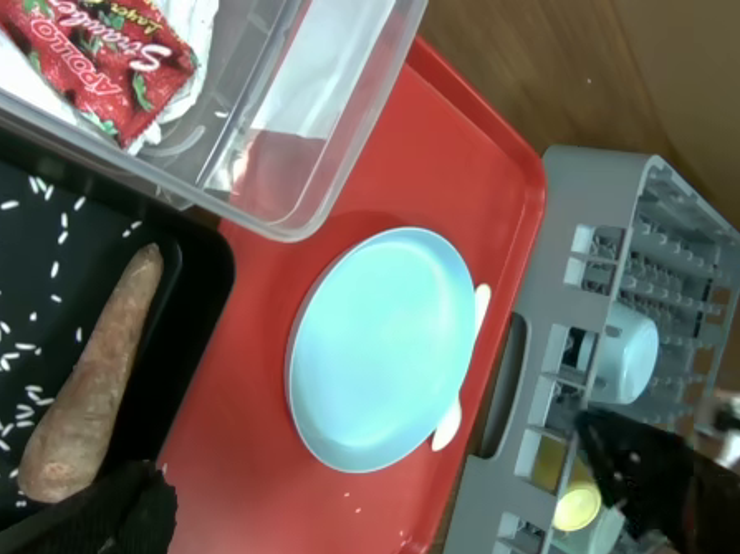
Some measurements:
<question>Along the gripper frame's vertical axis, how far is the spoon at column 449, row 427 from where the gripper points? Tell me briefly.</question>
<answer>Move the gripper 9.8 inches down.</answer>
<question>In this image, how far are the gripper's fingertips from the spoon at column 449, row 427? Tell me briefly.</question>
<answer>15.9 inches.</answer>
